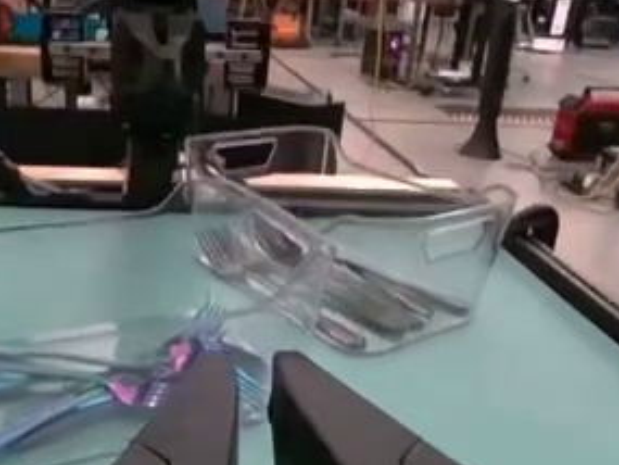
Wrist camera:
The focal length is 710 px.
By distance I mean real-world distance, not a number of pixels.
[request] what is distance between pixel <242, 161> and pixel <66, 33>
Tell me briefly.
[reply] 26.9 cm
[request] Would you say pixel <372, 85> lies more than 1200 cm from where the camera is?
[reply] No
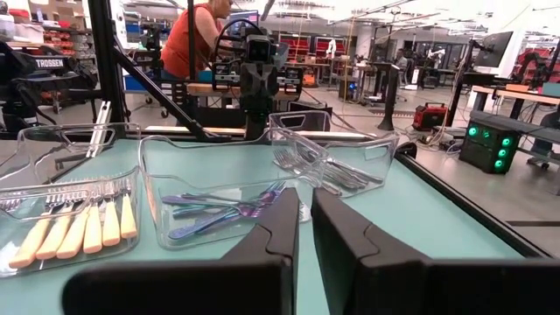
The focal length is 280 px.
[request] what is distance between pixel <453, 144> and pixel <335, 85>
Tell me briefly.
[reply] 223.5 cm
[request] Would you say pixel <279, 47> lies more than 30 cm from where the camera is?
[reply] Yes
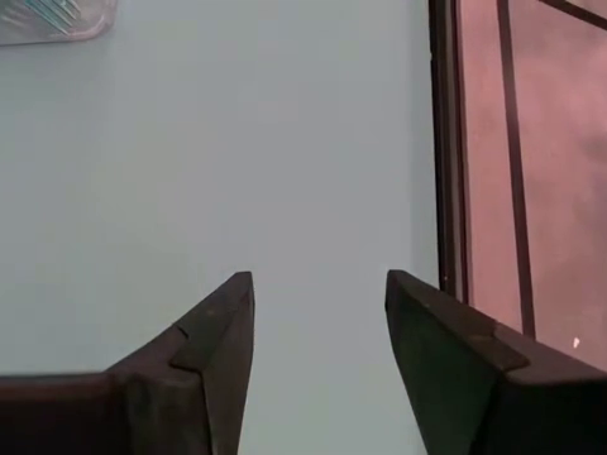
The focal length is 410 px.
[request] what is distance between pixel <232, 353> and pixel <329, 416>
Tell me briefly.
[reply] 24.2 cm
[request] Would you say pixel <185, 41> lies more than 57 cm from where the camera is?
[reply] No
